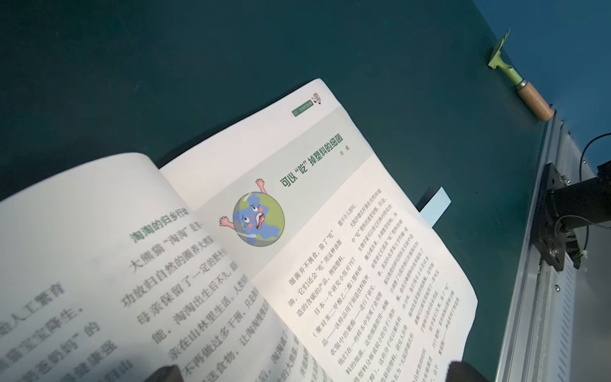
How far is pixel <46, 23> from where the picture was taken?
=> ~6.2 in
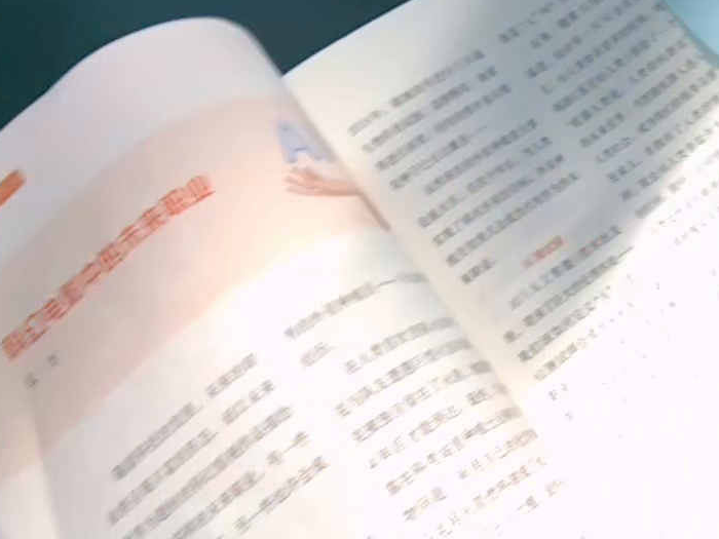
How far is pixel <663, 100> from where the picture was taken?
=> ~10.4 in
